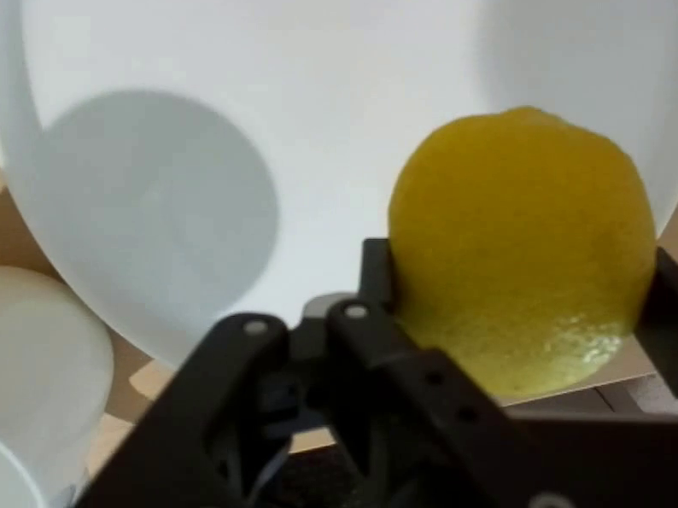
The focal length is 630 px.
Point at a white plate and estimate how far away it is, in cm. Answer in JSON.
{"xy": [236, 41], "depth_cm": 22.3}
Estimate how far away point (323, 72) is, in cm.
23.2
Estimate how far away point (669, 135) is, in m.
0.256
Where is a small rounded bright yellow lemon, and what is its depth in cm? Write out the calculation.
Position in the image: (524, 227)
Endpoints: (509, 111), (538, 392)
Size in pixels = sqrt((538 - 509)^2 + (392 - 111)^2) = 282 px
Real size ≈ 6.8 cm
Depth = focal length * real size / size in pixels = 630 * 6.8 / 282 = 15.2 cm
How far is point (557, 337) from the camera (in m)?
0.143
